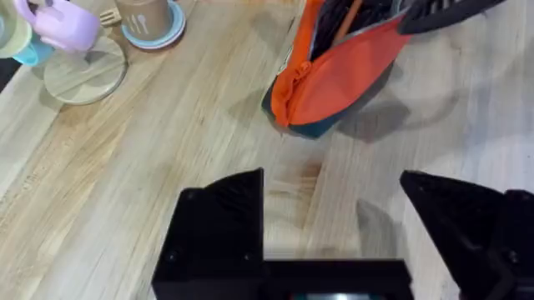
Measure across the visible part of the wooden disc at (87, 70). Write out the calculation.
True size ≈ 10.1 cm
Opposite edges: (45, 87), (124, 56)
Size in pixels = √((124 - 45)² + (87 - 56)²) = 85 px
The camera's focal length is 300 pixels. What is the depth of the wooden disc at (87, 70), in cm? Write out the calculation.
Distance = focal length · true size / size in pixels = 300 · 10.1 / 85 = 35.6 cm
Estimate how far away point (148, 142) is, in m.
0.348
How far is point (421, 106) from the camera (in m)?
0.348
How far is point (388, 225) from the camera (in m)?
0.303
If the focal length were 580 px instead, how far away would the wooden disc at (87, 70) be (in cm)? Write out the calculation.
Distance = focal length · true size / size in pixels = 580 · 10.1 / 85 = 68.9 cm
